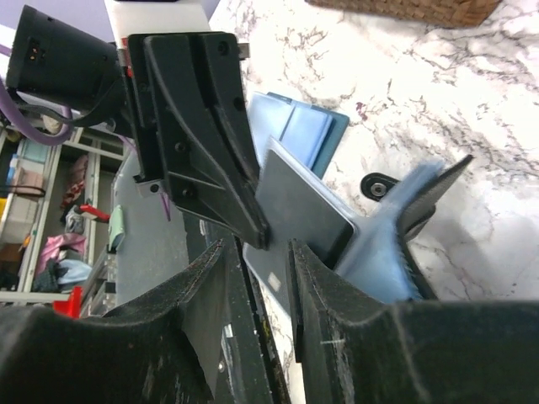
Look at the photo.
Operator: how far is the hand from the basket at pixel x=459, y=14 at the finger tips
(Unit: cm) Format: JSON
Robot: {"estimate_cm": 23.0}
